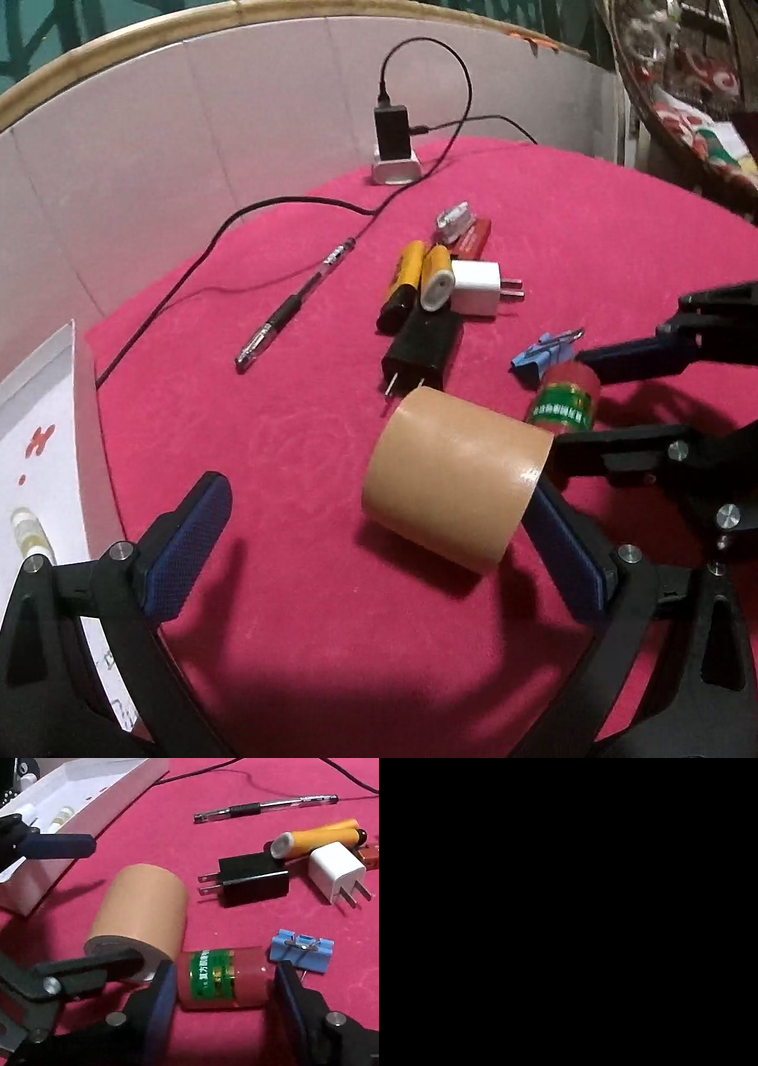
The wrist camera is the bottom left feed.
[request] At what distance from the camera does the spot at pixel column 160, row 820 appear?
1. 21 inches
2. 40 inches
3. 11 inches
[reply] 3
[request] Range to the blue clip at column 301, row 950?
1. 11 inches
2. 2 inches
3. 5 inches
4. 24 inches
[reply] 3
[request] Which is further into the scene, the spot at pixel column 70, row 1048 or the brown tape roll at column 139, row 915?
1. the spot at pixel column 70, row 1048
2. the brown tape roll at column 139, row 915
[reply] 2
[request] Hey, which is nearer the camera, the spot at pixel column 78, row 950 or the spot at pixel column 140, row 950?
1. the spot at pixel column 140, row 950
2. the spot at pixel column 78, row 950
[reply] 1
[request] Say which is more distant from the camera: the spot at pixel column 135, row 862 or the green label at column 223, row 981.
1. the green label at column 223, row 981
2. the spot at pixel column 135, row 862
[reply] 2
